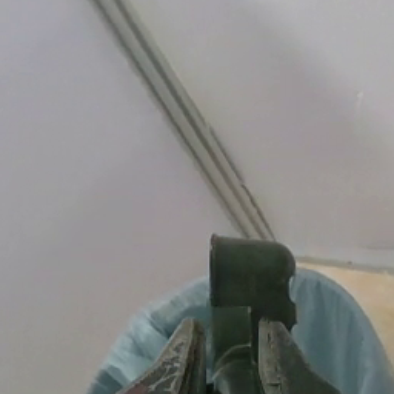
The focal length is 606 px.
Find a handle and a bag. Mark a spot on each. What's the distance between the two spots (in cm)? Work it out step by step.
Handle: pixel (251, 273), depth ≈ 18.8 cm
Bag: pixel (341, 339), depth ≈ 43.6 cm
Difference in the image plane ≈ 8.5 cm
Depth difference = 43.6 - 18.8 = 24.8 cm
Total distance = sqrt(difference in the image plane^2 + depth difference^2) = sqrt(8.5^2 + 24.8^2) = 26.2 cm
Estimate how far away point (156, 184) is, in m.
0.801
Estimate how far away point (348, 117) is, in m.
0.686
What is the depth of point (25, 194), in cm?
66.9
